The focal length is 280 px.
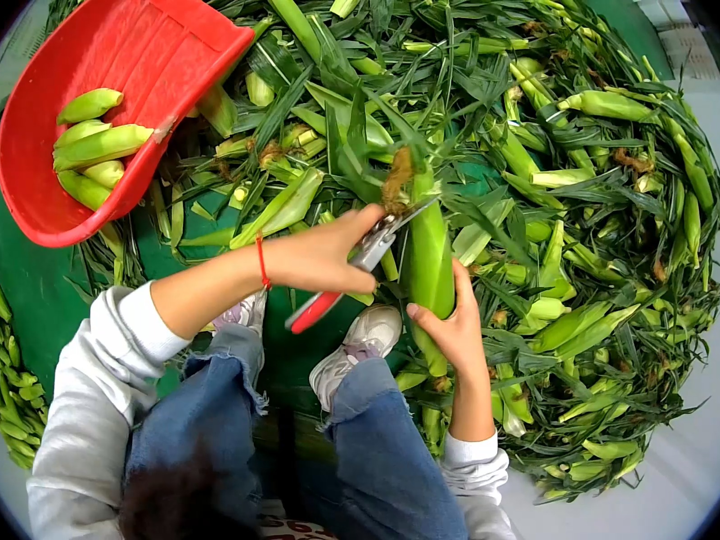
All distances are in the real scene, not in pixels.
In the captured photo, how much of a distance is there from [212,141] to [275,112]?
0.440 ft

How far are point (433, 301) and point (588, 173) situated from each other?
503 mm

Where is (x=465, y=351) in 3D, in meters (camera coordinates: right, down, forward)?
(0.121, 0.093, 0.292)

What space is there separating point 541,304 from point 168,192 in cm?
77.2

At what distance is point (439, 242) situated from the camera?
10.86 inches

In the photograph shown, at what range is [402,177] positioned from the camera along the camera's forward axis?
238 mm

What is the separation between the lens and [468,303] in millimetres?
303

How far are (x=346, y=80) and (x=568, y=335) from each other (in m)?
0.67

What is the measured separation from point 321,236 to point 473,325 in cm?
20.2

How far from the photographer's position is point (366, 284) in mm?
237

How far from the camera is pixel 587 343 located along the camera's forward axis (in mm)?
461

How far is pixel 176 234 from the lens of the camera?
416 millimetres

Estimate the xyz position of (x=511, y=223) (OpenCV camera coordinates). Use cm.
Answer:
(29.5, -9.0, 47.8)

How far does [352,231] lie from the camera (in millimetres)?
253

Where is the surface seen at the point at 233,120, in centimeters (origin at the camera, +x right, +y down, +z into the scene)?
(-19.1, -22.7, 34.6)

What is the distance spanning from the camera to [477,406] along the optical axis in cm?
29.6

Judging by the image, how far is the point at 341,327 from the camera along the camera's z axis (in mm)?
544
